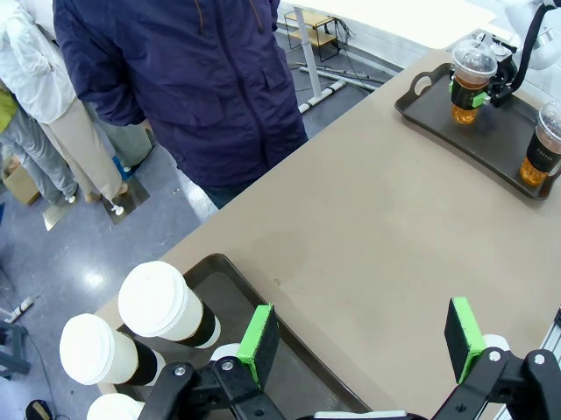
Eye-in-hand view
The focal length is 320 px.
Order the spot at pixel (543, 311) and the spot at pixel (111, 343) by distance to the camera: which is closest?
That's the spot at pixel (111, 343).
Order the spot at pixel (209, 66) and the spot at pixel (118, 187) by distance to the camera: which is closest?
That's the spot at pixel (209, 66).
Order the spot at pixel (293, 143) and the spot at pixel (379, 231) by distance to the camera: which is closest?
That's the spot at pixel (379, 231).
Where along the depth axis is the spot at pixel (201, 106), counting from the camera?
I'd say 57.8 cm.
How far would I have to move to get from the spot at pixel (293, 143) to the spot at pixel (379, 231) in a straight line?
roughly 36.1 cm
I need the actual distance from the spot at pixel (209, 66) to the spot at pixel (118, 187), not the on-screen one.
Roughly 154.0 cm.
